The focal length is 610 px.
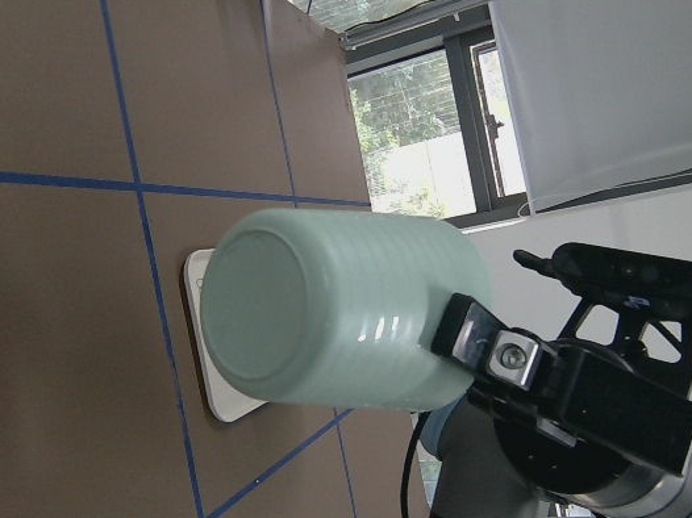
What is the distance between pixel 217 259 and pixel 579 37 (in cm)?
246.6

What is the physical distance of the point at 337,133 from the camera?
1.324 metres

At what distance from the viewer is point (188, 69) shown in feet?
2.784

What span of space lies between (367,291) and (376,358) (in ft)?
0.092

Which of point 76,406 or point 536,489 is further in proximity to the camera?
point 76,406

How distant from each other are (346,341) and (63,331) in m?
0.455

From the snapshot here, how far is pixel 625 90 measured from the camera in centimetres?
229.4

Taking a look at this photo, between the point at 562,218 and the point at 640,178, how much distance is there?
31.6 centimetres

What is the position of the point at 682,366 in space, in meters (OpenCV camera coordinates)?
(0.174, 0.056, 0.311)

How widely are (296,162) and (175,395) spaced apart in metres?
0.535

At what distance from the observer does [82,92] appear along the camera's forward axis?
657 mm

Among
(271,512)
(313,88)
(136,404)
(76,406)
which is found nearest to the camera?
(76,406)

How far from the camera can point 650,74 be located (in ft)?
7.395

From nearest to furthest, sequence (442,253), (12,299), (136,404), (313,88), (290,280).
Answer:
(290,280) → (442,253) → (12,299) → (136,404) → (313,88)

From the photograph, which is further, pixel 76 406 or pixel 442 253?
pixel 76 406

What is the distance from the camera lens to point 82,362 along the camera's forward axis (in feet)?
1.955

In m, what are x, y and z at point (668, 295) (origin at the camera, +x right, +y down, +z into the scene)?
(0.164, 0.018, 0.306)

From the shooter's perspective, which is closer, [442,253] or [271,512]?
[442,253]

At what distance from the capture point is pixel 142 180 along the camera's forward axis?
0.722m

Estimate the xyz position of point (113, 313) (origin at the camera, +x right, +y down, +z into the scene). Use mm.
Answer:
(-243, 57, 644)

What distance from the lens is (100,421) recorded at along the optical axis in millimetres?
603

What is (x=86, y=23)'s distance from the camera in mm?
682

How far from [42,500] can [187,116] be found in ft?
1.644
